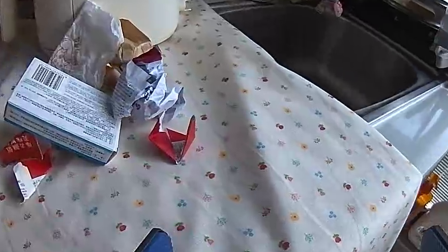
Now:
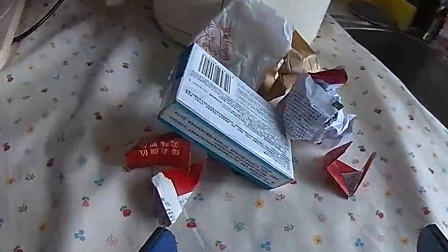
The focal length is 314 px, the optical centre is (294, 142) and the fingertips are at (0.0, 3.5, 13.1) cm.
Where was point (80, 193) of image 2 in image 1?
out of view
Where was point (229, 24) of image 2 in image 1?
[78, 34]
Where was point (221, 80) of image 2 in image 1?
[53, 81]
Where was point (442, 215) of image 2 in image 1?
[286, 169]
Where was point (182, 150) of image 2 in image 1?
[32, 142]
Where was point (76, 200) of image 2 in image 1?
out of view
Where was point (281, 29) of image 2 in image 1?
[110, 28]
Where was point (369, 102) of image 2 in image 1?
[219, 73]
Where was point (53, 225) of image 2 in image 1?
out of view
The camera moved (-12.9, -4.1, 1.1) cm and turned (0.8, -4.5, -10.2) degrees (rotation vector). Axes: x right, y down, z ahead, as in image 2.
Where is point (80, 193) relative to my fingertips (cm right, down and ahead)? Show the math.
Same point in image 1: out of view, so can't triangulate
Estimated depth ~ 17.1 cm
Right of the camera ~ -14.2 cm
Down from the camera ~ 3.4 cm
From the fingertips = (right, down, depth) - fingertips = (-14.2, 3.4, 17.1) - (0.0, 3.5, 13.1) = (-14.2, -0.1, 4.0) cm
Is that point where the fingertips would close? no
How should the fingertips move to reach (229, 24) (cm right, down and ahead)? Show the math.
Same point in image 1: (78, 34)
Lens distortion: too large to triangulate
Estimated depth ~ 27.3 cm
Right of the camera ~ -6.0 cm
Down from the camera ~ -11.0 cm
From the fingertips = (right, down, depth) - fingertips = (-6.0, -11.0, 27.3) - (0.0, 3.5, 13.1) = (-6.0, -14.5, 14.2) cm
Is that point where the fingertips would close? no
